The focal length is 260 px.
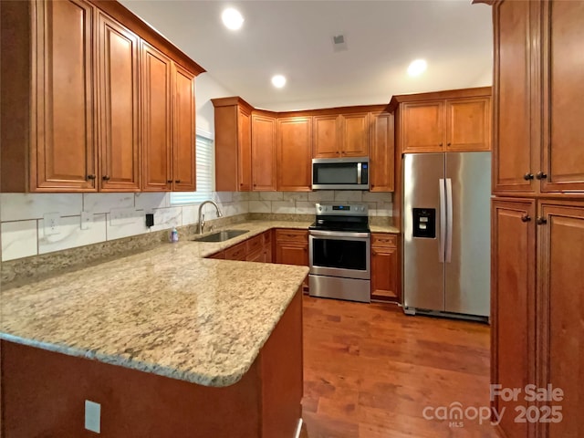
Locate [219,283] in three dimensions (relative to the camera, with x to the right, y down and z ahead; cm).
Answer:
(-35, 31, 125)

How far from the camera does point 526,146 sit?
3.78ft

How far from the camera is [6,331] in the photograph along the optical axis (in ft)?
2.67

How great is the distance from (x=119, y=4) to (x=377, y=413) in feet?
9.53

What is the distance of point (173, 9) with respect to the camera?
1923 mm

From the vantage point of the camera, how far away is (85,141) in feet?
4.51

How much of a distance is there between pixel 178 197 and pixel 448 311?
3.13 m

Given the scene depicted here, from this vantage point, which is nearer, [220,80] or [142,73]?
[142,73]

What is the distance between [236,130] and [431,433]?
328cm

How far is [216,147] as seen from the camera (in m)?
3.32

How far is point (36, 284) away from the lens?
125 centimetres

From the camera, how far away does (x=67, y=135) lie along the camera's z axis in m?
1.28

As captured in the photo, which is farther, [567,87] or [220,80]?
[220,80]

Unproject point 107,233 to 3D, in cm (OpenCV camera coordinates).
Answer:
(-130, 10, 182)

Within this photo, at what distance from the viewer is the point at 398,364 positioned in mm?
2076

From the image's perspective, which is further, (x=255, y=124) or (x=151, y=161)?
(x=255, y=124)

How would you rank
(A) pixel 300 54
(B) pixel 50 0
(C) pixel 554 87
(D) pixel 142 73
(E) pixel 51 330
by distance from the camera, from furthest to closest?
(A) pixel 300 54 > (D) pixel 142 73 > (B) pixel 50 0 > (C) pixel 554 87 > (E) pixel 51 330

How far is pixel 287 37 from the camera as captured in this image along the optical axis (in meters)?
2.27

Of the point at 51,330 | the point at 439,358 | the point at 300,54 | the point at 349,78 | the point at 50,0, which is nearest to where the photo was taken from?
the point at 51,330

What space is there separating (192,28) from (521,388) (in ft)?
10.5

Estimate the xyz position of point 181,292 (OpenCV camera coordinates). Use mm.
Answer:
(-489, 324, 1140)

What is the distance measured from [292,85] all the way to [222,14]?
1.45m

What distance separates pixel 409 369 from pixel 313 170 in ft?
8.24
